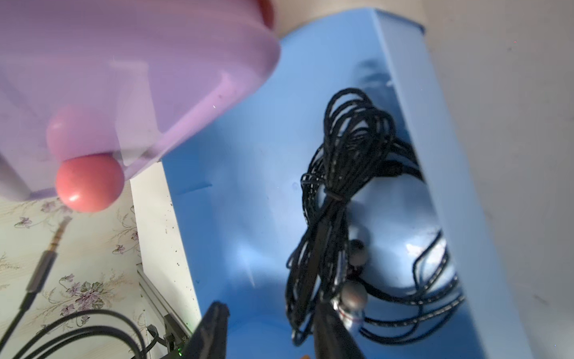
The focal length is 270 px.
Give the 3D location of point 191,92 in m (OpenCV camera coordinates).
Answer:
(-0.022, -0.019, 0.060)

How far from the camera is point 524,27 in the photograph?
9.1 centimetres

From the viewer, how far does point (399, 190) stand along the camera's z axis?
0.417 ft

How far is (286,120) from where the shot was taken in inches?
6.51

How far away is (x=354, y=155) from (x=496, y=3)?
0.217 ft

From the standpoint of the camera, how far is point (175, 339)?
1.409ft

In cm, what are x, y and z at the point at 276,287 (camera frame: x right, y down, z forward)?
(-0.9, 7.6, 21.0)

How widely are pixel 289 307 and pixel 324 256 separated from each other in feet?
0.090

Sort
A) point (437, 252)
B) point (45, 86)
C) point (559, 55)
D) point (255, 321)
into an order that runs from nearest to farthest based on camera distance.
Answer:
point (45, 86) → point (559, 55) → point (437, 252) → point (255, 321)

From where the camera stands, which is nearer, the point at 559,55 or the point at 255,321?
the point at 559,55

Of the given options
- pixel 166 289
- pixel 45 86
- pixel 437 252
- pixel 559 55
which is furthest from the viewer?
pixel 166 289

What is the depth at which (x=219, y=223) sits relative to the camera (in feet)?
0.736

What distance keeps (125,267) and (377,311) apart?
64.4 centimetres

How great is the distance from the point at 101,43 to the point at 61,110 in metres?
0.027

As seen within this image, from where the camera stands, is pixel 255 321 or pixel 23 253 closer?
pixel 255 321

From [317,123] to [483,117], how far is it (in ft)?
0.236

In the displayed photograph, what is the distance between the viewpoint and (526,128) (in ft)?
0.315

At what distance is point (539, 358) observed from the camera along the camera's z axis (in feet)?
0.357

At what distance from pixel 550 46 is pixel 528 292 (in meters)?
0.078

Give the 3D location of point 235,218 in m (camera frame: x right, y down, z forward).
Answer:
(-0.044, 0.030, 0.225)

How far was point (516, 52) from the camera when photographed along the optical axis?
93mm

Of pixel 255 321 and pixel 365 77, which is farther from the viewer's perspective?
pixel 255 321

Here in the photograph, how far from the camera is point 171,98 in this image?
0.061m
